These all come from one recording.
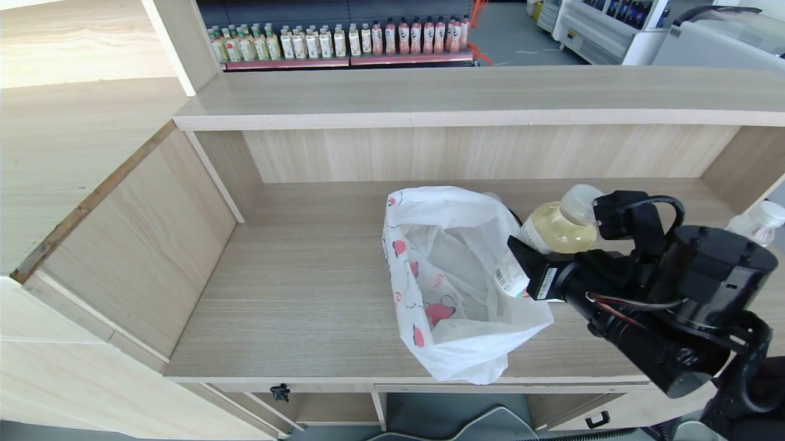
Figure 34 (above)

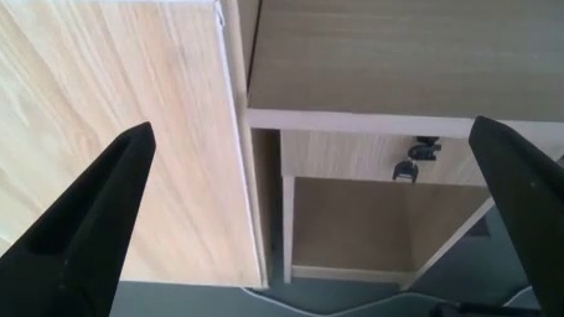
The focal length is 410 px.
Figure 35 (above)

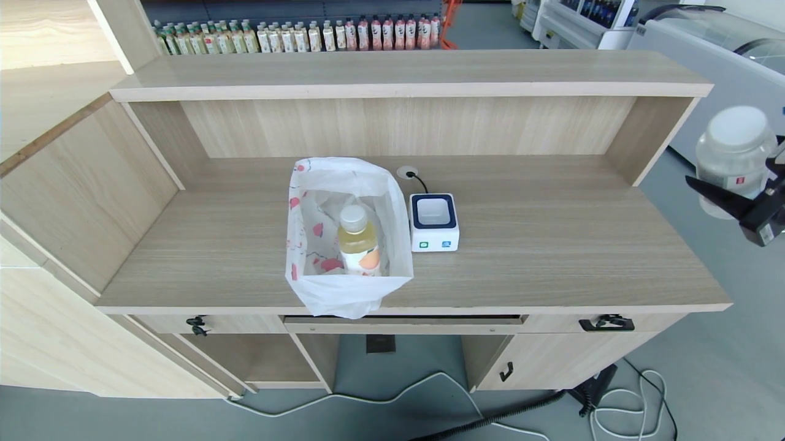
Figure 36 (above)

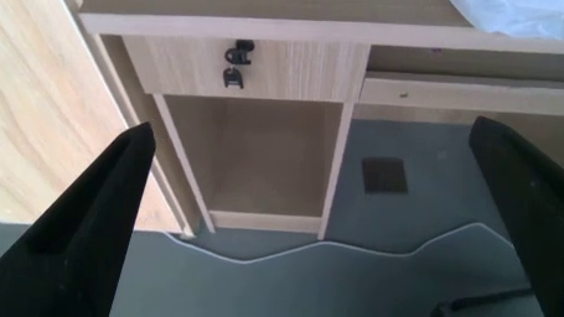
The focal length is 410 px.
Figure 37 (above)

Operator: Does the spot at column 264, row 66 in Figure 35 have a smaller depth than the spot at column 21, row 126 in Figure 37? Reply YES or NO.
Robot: YES
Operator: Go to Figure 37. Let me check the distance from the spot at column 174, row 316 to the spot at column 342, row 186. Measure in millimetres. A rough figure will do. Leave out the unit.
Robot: 536
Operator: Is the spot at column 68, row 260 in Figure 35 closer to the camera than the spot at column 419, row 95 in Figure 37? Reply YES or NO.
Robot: YES
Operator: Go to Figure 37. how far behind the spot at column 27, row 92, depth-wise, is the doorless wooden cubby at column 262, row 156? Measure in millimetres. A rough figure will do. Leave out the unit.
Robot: 480
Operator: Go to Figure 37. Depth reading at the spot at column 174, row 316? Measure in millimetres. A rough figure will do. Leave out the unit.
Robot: 953
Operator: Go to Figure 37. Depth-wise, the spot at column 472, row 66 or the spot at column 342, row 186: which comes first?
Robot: spot at column 472, row 66
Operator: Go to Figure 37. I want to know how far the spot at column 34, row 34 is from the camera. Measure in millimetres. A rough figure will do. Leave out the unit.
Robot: 478
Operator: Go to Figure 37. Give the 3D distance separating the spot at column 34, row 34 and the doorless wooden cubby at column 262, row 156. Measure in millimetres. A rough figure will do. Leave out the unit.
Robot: 635
